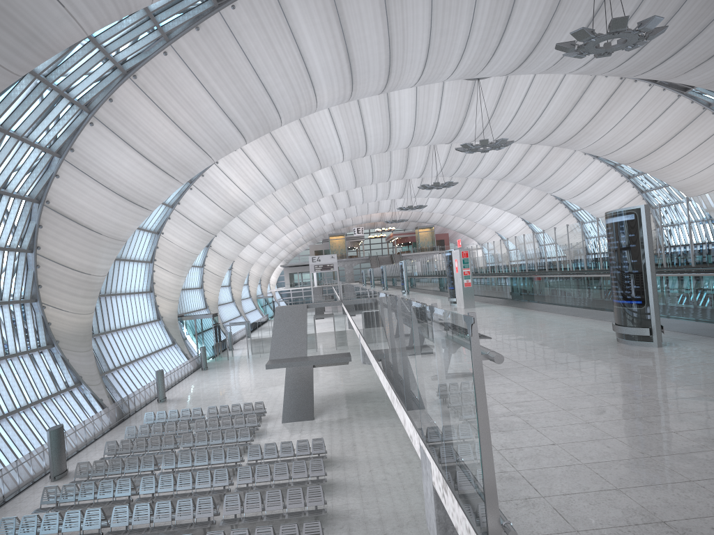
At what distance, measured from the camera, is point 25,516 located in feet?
51.9

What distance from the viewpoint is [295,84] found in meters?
29.4

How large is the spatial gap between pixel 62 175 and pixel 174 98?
5.87 metres

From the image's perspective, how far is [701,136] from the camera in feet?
154

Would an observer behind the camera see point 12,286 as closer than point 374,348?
No

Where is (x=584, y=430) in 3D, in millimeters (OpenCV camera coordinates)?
(1674, 1197, 4548)

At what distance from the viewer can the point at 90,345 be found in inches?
1267

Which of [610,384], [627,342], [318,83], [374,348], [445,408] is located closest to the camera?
[445,408]

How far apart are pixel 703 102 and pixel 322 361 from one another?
36026mm

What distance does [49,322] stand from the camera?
29.2m

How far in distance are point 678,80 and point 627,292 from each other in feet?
111

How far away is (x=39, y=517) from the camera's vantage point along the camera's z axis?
1596 cm

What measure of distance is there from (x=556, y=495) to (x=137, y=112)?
26.6 metres

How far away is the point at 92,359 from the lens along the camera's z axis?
31996 millimetres

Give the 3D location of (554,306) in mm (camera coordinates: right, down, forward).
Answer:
(4626, 922, 14470)

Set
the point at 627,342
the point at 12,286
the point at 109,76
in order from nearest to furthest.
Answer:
the point at 627,342 < the point at 109,76 < the point at 12,286

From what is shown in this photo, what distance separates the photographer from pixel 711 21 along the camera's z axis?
29.4 m

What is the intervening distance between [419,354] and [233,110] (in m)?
26.6

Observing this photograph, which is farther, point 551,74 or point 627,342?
point 551,74

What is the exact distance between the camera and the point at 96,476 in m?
20.9

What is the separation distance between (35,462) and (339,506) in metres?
12.3

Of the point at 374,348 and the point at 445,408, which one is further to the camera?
the point at 374,348

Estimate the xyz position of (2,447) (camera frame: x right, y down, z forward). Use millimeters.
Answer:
(-12757, 6485, 22248)
